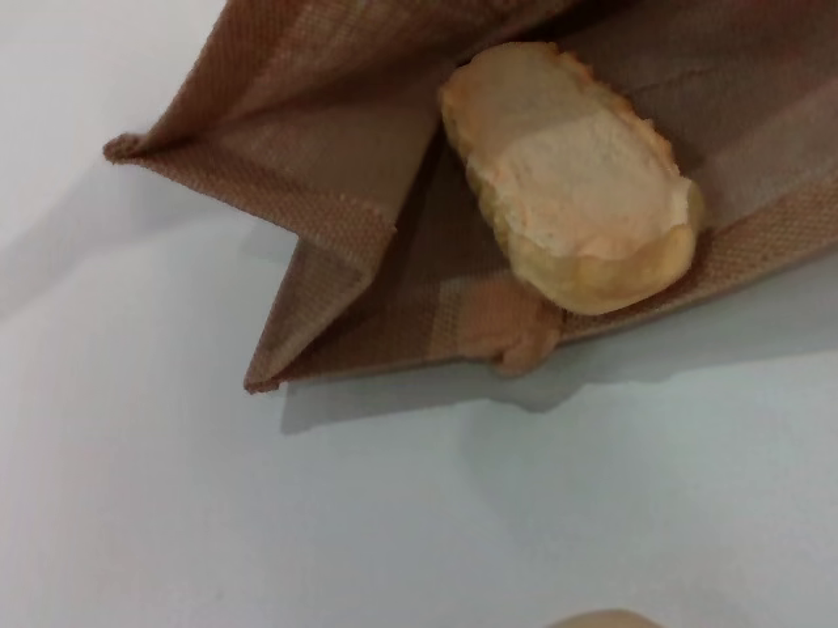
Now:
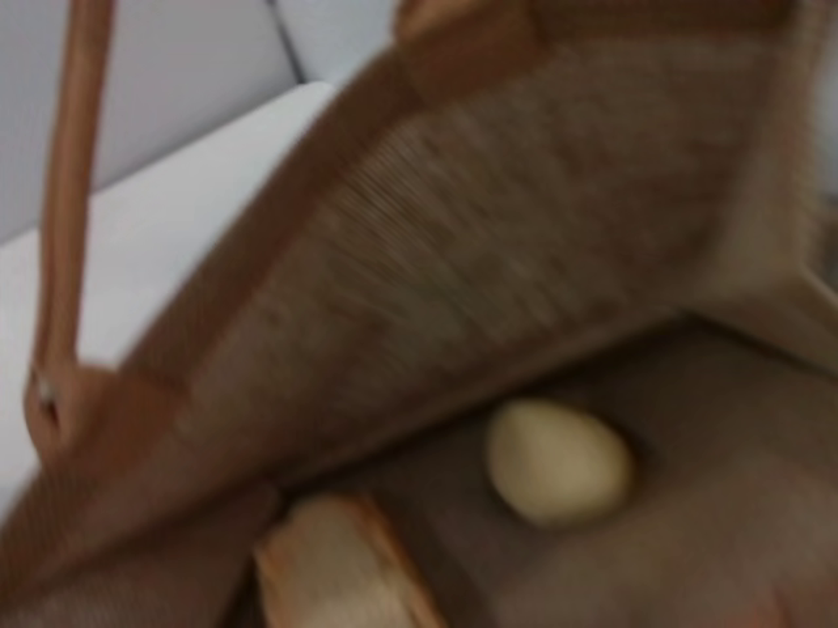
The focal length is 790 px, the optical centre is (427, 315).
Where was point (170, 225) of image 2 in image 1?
out of view
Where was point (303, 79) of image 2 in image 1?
out of view
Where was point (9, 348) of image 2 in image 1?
out of view
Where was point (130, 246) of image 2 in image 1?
out of view
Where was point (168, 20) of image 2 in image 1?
out of view
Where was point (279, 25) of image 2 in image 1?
out of view
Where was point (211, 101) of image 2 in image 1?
out of view
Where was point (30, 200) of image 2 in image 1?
out of view
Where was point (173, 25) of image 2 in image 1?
out of view
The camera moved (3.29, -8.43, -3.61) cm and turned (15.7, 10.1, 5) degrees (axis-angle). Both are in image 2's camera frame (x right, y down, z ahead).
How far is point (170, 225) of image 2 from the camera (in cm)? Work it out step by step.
Match in image 1: out of view, so can't triangulate
Depth ≈ 70.6 cm
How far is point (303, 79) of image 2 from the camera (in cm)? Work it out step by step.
Match in image 1: out of view, so can't triangulate
Depth ≈ 90.3 cm
